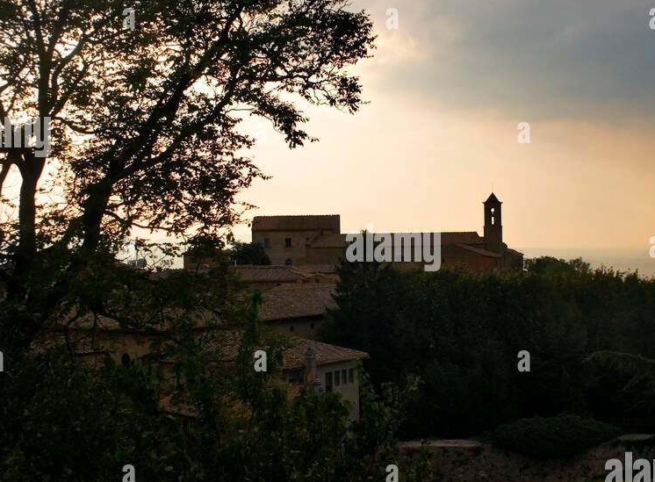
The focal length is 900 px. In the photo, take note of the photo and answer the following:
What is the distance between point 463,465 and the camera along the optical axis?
2333 centimetres

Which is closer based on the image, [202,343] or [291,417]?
[291,417]

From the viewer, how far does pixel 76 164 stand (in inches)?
533

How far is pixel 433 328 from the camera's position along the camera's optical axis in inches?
1315

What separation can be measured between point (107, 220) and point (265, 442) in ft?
23.2

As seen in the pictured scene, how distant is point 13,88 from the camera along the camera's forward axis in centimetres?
1383

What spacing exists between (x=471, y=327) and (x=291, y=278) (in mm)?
24533

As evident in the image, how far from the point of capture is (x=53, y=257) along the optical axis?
41.3 ft

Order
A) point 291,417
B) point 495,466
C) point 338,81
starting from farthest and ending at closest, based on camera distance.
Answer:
point 495,466 → point 338,81 → point 291,417

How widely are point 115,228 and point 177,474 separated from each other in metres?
6.79

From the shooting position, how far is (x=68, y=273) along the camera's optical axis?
12.4m

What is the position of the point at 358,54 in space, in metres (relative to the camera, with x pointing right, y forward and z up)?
(0.54, 15.49, 3.15)

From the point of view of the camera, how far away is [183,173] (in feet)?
46.7

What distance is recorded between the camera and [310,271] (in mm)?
67808

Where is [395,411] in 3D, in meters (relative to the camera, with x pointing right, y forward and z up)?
(0.66, 8.66, -1.65)

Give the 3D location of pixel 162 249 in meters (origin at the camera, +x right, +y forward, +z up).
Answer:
(-2.51, 14.05, -0.14)

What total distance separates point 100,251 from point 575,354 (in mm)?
19727

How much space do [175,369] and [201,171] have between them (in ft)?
17.7

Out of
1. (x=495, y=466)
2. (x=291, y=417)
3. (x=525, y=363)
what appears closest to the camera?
(x=291, y=417)

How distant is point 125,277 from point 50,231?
135 centimetres

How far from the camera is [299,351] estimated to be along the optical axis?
28556 millimetres

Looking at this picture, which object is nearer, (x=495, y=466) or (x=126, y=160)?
(x=126, y=160)

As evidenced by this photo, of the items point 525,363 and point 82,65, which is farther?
point 525,363
